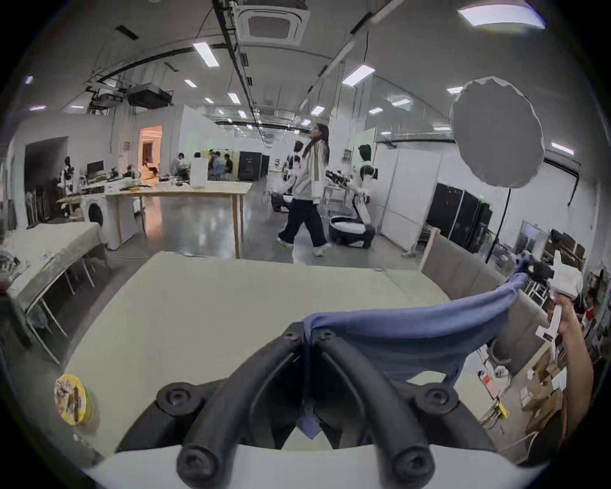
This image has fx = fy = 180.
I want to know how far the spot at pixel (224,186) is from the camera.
179.1 cm.
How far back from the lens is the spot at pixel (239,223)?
293.0 cm.
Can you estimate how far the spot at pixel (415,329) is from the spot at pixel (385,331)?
2.9 cm.
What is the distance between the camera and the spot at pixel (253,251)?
222.9 cm.
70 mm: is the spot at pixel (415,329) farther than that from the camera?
Yes.
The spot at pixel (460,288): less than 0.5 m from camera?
No.
